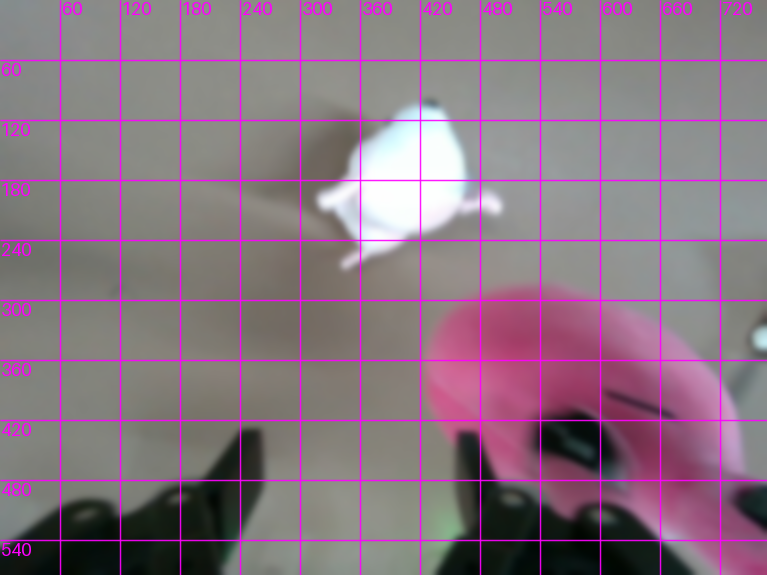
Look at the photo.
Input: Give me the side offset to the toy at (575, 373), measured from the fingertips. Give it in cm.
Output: 13.4 cm right.
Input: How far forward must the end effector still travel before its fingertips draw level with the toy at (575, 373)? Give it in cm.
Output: 14.0 cm.
